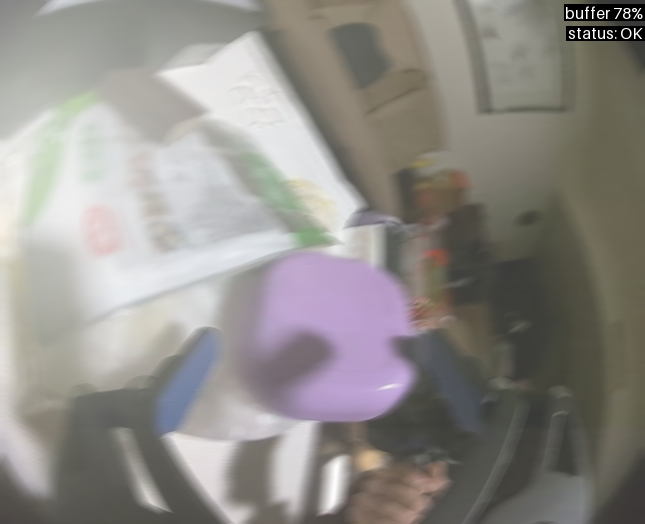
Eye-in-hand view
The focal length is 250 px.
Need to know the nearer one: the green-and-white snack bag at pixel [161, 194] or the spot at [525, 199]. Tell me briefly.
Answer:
Should be the green-and-white snack bag at pixel [161, 194].
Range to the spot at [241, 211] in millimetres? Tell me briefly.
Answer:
About 205 mm from the camera.
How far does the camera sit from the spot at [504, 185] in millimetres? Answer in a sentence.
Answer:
It's roughly 2037 mm from the lens.
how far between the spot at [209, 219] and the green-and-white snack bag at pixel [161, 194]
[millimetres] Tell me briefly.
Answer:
roughly 42 mm
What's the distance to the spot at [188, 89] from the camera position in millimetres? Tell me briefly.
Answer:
Roughly 229 mm from the viewpoint.
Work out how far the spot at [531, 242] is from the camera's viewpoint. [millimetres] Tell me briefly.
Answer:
2758 mm.
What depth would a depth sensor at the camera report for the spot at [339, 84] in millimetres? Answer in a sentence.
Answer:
It's 893 mm away.
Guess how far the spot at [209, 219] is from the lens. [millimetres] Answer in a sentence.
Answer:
I'd estimate 170 mm.
